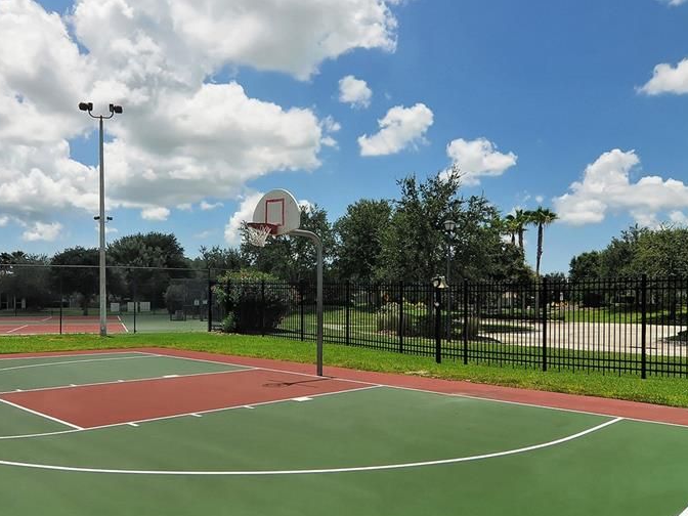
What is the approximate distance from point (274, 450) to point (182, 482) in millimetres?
1572

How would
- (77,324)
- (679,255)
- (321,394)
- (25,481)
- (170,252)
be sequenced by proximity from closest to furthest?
1. (25,481)
2. (321,394)
3. (679,255)
4. (77,324)
5. (170,252)

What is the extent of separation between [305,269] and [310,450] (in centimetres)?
5460

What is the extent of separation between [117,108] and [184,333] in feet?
33.7

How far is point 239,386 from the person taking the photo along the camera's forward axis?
1308cm

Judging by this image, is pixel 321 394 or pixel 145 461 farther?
pixel 321 394

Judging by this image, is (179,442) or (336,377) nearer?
(179,442)

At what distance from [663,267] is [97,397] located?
77.1 feet

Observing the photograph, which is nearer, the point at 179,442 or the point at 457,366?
the point at 179,442

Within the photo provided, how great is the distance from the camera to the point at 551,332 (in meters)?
31.4

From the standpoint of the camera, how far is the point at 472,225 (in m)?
28.4

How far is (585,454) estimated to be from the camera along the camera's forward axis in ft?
25.2

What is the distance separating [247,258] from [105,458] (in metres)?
62.2

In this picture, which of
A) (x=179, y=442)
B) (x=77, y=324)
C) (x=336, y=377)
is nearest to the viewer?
(x=179, y=442)

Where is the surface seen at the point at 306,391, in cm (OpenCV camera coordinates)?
(-80, 284, 1248)

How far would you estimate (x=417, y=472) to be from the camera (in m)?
6.80

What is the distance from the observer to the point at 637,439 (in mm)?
8497

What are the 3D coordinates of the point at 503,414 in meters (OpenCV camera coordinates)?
(2.73, 2.69, 10.26)

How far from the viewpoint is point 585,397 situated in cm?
1209

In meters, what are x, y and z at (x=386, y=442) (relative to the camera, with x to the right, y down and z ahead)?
(0.58, 2.54, 8.15)

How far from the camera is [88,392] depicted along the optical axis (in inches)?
471

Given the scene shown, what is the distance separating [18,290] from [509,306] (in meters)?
30.2

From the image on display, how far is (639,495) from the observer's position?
20.2 feet
